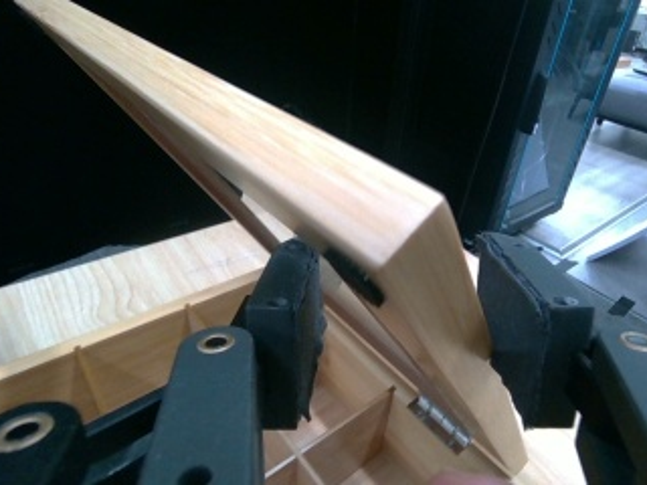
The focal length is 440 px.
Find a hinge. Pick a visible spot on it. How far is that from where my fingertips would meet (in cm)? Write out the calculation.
Where the fingertips would meet: pixel (399, 267), depth ≈ 11.2 cm
Hinge: pixel (439, 421), depth ≈ 24.9 cm
Ahead = object depth - fingertip depth = 24.9 - 11.2 = 13.7 cm
Right of the fingertips ≈ 3.4 cm
Down from the fingertips ≈ 9.5 cm
Total distance = √(ahead² + right² + down²) = √(13.7² + 3.4² + 9.5²) = 17.0 cm
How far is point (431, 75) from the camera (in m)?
1.40
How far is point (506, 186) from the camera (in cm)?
150.9
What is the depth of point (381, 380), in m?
0.27
